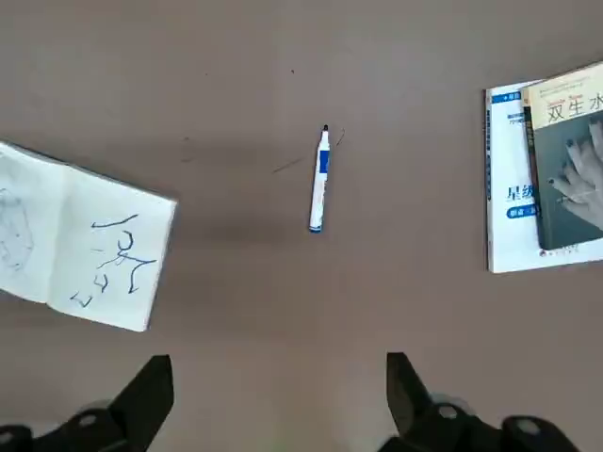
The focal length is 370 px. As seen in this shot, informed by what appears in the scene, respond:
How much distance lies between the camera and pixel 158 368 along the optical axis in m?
0.129

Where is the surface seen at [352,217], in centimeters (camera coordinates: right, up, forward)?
(6.6, 1.4, 48.4)

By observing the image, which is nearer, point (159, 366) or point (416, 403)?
point (416, 403)

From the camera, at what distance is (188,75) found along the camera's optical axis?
17.26 inches

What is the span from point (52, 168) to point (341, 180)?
1.221ft

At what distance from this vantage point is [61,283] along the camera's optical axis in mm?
512

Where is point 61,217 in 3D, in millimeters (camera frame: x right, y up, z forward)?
(-322, 14, 484)

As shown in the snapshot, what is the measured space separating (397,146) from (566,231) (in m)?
0.241

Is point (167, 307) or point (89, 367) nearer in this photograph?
point (167, 307)

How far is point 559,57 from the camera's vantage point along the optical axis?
1.379 ft

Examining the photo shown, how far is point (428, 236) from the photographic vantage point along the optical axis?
19.24 inches

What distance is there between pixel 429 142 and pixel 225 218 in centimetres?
28.0

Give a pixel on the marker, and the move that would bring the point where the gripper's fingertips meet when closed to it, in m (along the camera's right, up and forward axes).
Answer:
[318,184], offset (0.029, 0.110, 0.306)

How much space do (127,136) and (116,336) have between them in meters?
0.301

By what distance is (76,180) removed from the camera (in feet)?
1.543

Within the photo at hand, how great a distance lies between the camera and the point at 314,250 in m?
0.500

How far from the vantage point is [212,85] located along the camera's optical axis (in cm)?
44.1

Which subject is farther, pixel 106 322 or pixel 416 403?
pixel 106 322

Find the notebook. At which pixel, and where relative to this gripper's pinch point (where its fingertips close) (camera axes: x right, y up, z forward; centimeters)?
[85,250], offset (-29.0, 2.4, 34.2)
